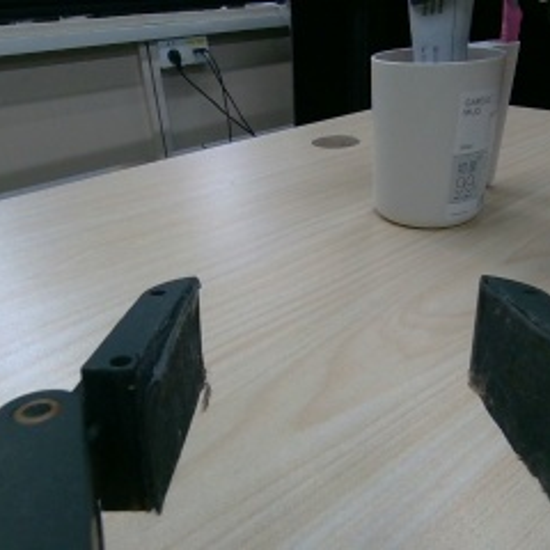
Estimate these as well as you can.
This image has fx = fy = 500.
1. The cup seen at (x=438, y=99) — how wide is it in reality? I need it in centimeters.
6.9 cm
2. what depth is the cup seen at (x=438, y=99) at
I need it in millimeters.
264 mm
